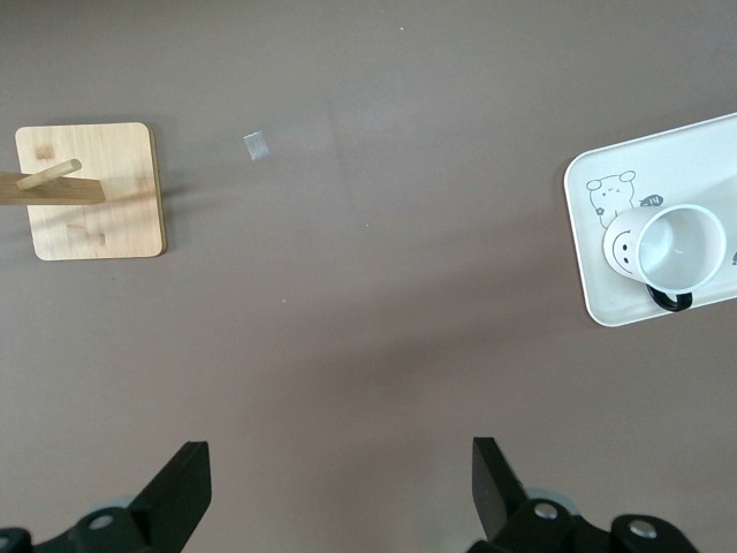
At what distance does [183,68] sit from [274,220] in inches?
8.09

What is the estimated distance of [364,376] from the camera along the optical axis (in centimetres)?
58.2

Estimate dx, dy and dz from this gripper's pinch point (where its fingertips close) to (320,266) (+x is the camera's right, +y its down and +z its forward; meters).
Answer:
(-0.054, -0.081, 0.395)

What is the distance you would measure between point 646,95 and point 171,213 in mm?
587

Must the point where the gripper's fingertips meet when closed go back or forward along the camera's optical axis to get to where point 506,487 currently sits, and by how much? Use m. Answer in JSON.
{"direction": "back", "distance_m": 0.048}

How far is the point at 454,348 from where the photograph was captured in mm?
573

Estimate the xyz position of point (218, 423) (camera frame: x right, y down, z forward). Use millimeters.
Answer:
(-207, 191, 597)

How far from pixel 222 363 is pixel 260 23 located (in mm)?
417

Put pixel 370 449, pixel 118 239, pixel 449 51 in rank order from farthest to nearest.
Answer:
pixel 370 449 → pixel 118 239 → pixel 449 51

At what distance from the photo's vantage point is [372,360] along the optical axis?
578mm

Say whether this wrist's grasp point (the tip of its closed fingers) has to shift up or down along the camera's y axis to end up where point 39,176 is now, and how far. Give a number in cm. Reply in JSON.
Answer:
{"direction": "up", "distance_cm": 15.7}

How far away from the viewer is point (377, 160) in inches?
21.10

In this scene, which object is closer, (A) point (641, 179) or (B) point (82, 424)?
(A) point (641, 179)

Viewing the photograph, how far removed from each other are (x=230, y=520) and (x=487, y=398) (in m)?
0.396

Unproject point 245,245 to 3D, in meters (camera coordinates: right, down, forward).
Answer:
(-0.158, -0.044, 0.556)

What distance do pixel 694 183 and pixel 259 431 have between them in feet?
2.067

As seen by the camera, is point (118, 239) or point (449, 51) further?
point (118, 239)

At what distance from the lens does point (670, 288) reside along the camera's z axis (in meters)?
0.470

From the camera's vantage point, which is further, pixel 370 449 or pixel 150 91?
pixel 370 449

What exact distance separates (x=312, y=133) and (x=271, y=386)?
326 mm

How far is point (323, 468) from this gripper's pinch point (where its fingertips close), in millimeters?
484

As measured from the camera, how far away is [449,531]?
618 millimetres

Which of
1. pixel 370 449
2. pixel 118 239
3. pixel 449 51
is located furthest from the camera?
pixel 370 449

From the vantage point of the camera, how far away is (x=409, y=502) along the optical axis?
0.612 metres

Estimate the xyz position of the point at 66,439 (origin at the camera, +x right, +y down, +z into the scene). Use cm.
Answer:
(-41.9, 21.6, 60.5)

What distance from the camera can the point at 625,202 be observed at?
537 millimetres

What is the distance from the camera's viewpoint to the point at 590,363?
57.3cm
